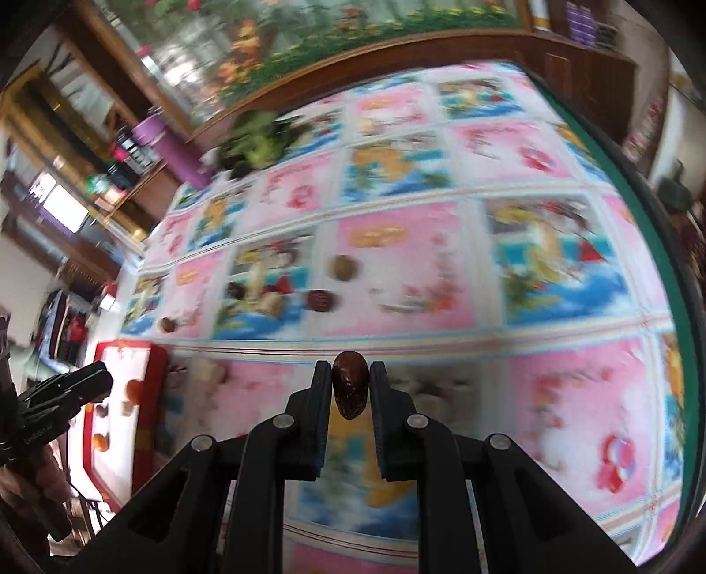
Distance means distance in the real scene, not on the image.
**Checking: how far is the point at <253, 92> from the point at <141, 435>?**
139.7cm

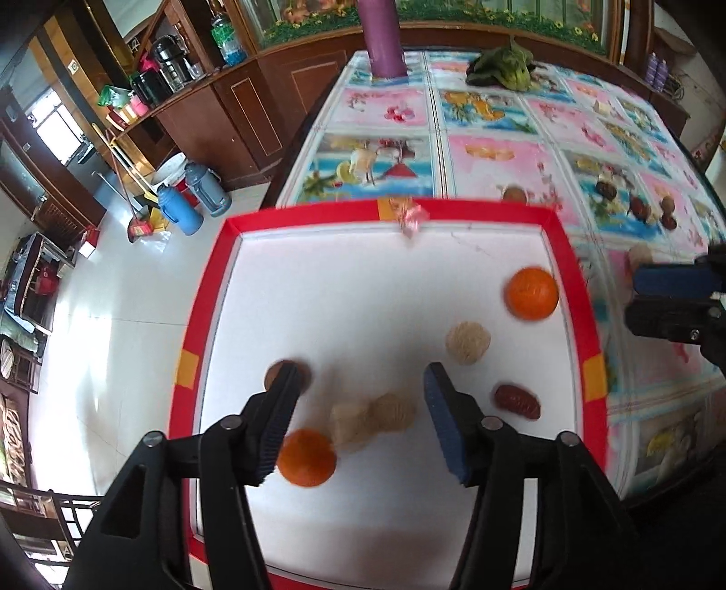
**Checking: how far is the point at <438, 325> from the point at <226, 202>?**
159.1cm

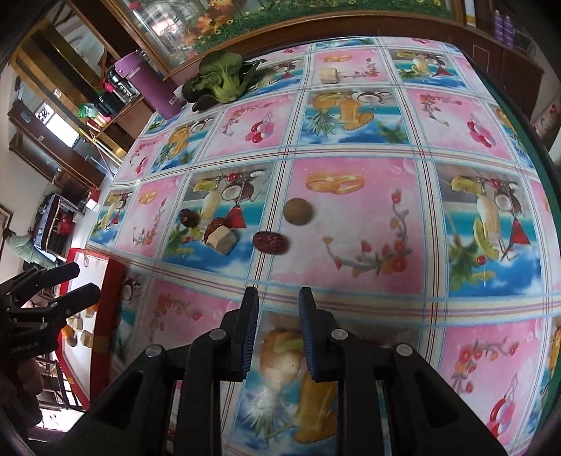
**Checking: how far is the point at <110, 251> from the point at <142, 181>?**
14.2cm

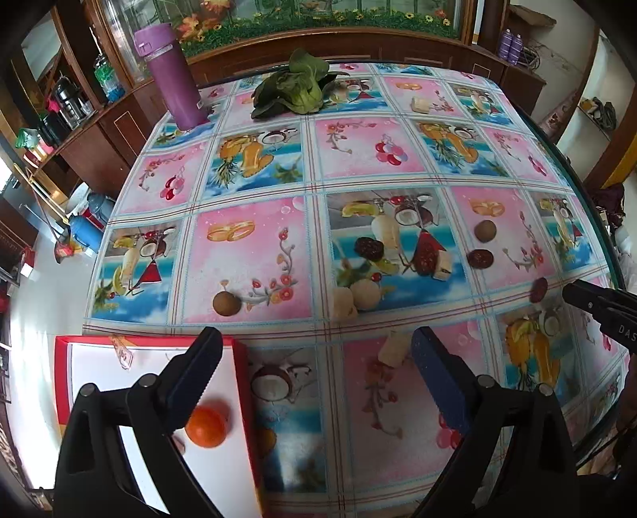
**Checking: how far is the point at <240, 391> from the point at <262, 354>?**
4.5cm

